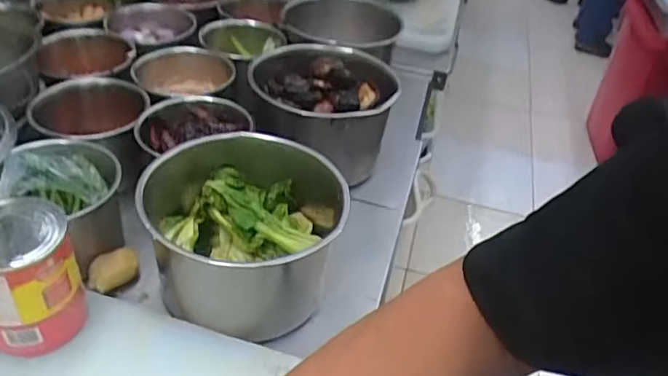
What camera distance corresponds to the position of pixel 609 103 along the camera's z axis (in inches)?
86.97

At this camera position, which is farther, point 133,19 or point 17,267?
point 133,19

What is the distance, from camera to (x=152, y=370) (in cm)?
44.0

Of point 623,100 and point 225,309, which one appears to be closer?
point 225,309

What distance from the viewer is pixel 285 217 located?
1.807ft

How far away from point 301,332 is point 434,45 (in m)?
0.665

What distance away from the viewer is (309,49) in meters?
0.690

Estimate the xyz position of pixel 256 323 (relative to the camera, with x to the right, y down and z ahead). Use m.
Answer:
(-0.068, 0.120, 0.493)

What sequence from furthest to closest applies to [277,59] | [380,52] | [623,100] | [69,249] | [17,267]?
[623,100], [380,52], [277,59], [69,249], [17,267]

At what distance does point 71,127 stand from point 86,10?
0.263 m

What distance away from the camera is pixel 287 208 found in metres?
0.546

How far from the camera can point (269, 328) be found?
493 millimetres

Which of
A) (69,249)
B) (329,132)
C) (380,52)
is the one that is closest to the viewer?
(69,249)

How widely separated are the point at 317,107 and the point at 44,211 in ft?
1.006

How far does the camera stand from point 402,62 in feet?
3.018

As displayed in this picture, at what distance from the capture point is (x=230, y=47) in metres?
0.797

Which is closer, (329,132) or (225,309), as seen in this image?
(225,309)

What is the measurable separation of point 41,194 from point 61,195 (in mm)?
17

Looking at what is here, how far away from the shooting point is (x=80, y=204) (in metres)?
0.530

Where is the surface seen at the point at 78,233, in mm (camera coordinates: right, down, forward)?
(-239, 42, 522)

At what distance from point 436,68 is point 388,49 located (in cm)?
19.7

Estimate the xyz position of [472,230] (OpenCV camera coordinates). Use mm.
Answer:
(497, 153, 2004)

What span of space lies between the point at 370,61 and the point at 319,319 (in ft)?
1.110
